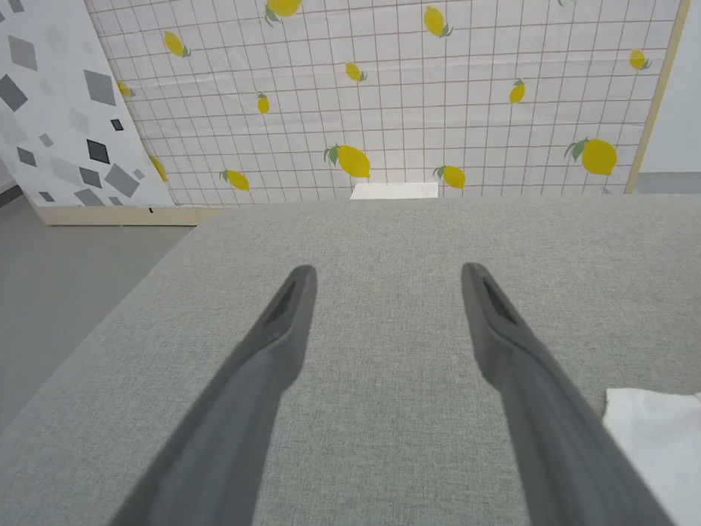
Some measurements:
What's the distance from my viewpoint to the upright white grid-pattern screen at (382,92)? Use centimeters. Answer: 81.7 cm
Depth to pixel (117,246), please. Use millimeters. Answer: 1186 mm
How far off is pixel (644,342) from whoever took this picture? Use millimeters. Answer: 222 mm
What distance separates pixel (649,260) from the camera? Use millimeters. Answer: 281 mm
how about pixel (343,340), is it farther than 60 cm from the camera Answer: no
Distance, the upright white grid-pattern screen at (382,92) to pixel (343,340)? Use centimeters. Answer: 71.6 cm
